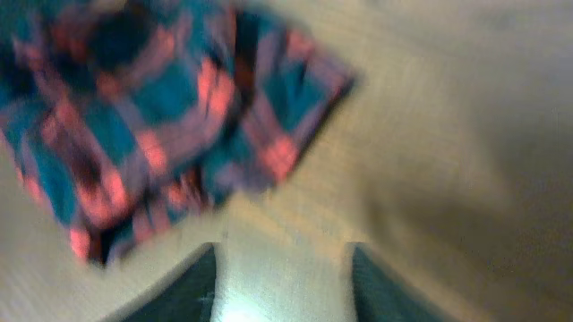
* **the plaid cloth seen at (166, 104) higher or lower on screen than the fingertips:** higher
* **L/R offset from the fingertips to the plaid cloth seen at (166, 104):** 90 mm to the left
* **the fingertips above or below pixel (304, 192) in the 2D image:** below
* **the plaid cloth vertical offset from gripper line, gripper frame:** 19 mm up
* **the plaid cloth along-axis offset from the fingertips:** 143 mm
